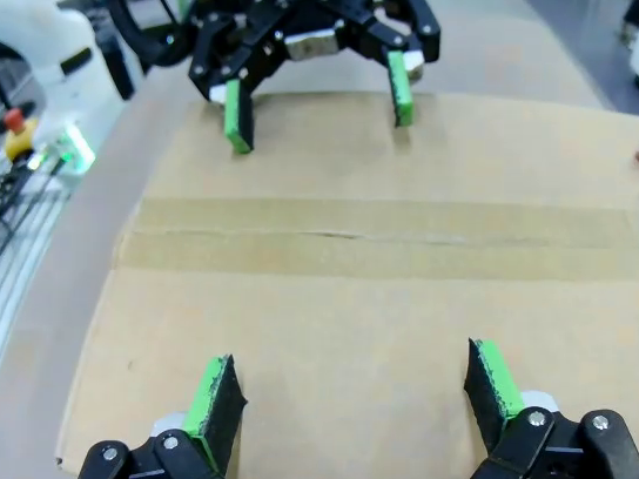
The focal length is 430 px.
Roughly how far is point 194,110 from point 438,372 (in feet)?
0.729

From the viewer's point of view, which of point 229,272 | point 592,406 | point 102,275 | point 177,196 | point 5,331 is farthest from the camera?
point 5,331

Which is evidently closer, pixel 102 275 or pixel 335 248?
pixel 335 248

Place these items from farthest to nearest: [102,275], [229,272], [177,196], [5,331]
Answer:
1. [5,331]
2. [102,275]
3. [177,196]
4. [229,272]

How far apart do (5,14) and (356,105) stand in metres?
0.492

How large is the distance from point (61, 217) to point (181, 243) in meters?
0.277

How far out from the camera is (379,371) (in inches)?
5.61

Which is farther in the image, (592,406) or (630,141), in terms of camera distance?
(630,141)

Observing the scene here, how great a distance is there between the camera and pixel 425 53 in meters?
0.223

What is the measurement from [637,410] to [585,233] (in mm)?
86

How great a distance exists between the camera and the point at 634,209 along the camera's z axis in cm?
18.0

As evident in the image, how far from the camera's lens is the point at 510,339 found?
145mm

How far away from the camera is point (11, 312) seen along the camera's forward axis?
48.2 centimetres

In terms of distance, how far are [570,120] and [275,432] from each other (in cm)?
23.7

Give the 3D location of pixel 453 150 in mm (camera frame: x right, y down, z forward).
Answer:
(69, -46, 211)

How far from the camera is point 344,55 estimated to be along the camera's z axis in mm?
517

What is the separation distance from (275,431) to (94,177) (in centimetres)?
37.9

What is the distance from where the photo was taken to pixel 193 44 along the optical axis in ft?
0.885

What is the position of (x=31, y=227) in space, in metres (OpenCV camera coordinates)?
(-0.453, -0.025, 0.568)

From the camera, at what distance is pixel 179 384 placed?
5.66 inches

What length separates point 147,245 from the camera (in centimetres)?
18.6

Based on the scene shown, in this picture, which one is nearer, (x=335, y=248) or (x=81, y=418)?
(x=81, y=418)

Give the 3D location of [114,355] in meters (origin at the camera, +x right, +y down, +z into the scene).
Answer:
(-0.082, 0.045, 0.153)
